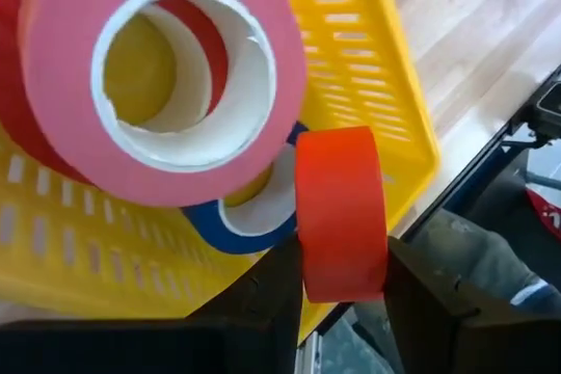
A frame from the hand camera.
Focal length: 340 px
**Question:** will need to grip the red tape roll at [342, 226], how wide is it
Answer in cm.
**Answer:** 2.4 cm

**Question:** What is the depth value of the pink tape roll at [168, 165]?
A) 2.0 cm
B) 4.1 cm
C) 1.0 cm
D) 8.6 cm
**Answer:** D)

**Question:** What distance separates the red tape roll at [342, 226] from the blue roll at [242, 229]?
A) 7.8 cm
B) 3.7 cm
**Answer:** A)

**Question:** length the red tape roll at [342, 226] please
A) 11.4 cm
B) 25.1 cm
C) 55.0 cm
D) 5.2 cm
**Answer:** D)

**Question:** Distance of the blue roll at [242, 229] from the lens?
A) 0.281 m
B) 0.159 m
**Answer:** B)

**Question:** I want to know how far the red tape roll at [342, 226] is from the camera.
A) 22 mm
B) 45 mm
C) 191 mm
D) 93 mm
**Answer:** D)

